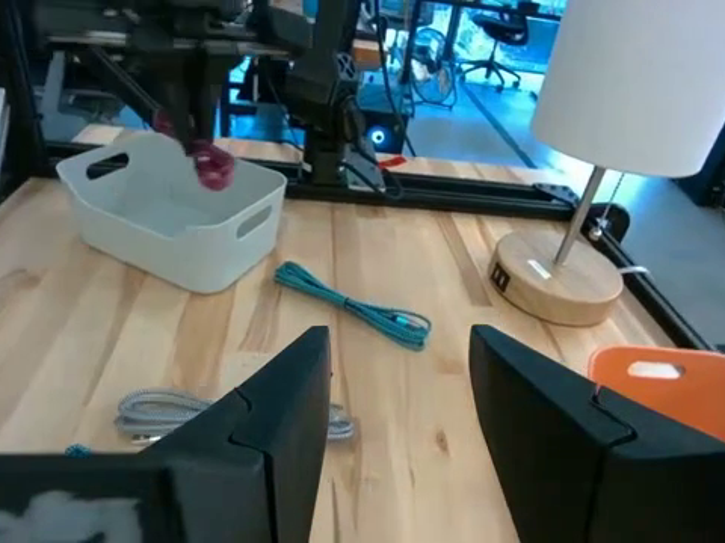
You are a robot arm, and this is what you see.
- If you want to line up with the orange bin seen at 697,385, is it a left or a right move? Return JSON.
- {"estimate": "right"}
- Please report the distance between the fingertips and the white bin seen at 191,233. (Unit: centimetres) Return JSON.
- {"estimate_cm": 35.7}
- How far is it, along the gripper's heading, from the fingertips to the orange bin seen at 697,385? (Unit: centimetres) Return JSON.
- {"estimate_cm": 21.6}
